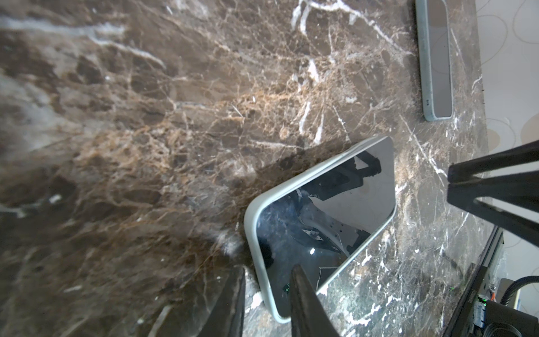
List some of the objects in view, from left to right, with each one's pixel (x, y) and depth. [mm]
- smartphone: [319, 219]; 120 mm
- smartphone: [432, 16]; 235 mm

